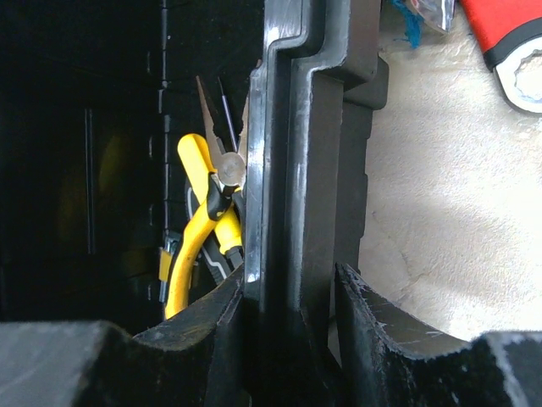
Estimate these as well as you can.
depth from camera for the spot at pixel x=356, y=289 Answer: 4.2 inches.
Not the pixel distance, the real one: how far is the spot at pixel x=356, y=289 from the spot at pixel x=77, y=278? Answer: 6.6 inches.
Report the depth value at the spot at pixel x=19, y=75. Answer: 7.2 inches.
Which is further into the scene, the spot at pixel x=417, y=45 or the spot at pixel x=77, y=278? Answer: The spot at pixel x=77, y=278.
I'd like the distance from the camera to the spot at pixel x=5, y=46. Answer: 6.9 inches.
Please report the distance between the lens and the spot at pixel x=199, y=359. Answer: 2.4 inches.
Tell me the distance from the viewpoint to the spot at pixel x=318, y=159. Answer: 3.9 inches.
